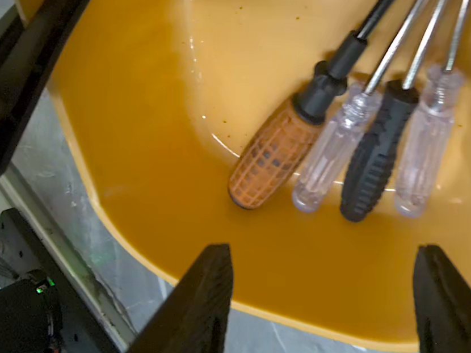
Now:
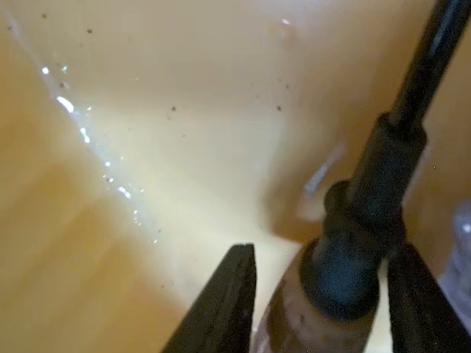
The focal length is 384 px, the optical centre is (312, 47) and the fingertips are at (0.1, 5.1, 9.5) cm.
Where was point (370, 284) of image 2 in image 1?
[319, 110]
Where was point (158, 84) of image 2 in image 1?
out of view
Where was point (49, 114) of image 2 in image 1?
out of view
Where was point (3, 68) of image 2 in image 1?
out of view
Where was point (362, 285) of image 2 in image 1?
[321, 109]
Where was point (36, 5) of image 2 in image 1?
out of view
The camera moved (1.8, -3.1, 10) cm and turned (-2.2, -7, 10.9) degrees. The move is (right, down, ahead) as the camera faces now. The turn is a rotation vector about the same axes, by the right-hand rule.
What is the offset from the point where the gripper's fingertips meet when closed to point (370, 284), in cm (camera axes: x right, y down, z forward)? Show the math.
Same point in image 1: (319, 110)
Lens distortion: small
Corrected for the turn = (319, 110) rotated by (2.2, 7, -10.9) degrees = (376, 89)
Disparity in y = 89 - 284 = -195 px
Pixels from centre = 89 - 47 = 42 px
Depth = (focal length * move down - pixels from centre * move ahead) / disparity = (384 * (-3.1) - 42 * 10) / (-195) = (-1190.4 - 420) / (-195) = -1610.4 / (-195) = 8.3 cm
Right of the camera ≈ 1.2 cm
Down from the camera ≈ 4.8 cm
From the fingertips = (right, down, depth) - fingertips = (1.2, 4.8, 8.3) - (0.1, 5.1, 9.5) = (1.1, -0.3, -1.2) cm
Between the fingers? yes
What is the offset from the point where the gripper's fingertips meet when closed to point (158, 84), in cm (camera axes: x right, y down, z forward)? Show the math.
Same point in image 1: out of view, so can't triangulate
Estimated depth ≈ 9.2 cm
Right of the camera = (x - centre x) * depth / focal length = (158 - 312) * 9.2 / 384 = -3.7 cm
Down from the camera = (y - centre y) * depth / focal length = (84 - 47) * 9.2 / 384 = 0.9 cm
From the fingertips = (right, down, depth) - fingertips = (-3.7, 0.9, 9.2) - (0.1, 5.1, 9.5) = (-3.8, -4.2, -0.3) cm
Between the fingers? no
